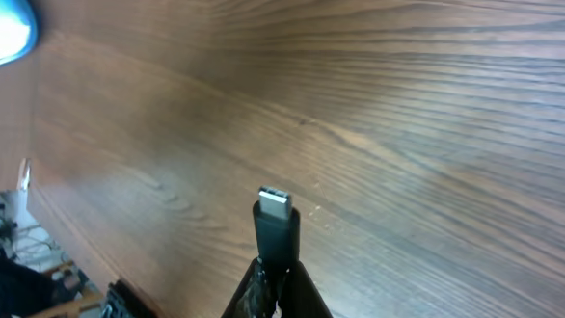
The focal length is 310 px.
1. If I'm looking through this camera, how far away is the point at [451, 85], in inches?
About 9.7 inches
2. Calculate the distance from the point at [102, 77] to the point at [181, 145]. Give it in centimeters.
About 22.6 centimeters
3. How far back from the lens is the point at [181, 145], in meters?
About 0.424 meters
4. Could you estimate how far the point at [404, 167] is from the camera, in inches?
About 10.6 inches
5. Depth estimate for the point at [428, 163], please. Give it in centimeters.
About 25.9 centimeters
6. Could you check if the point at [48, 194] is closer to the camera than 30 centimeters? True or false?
False
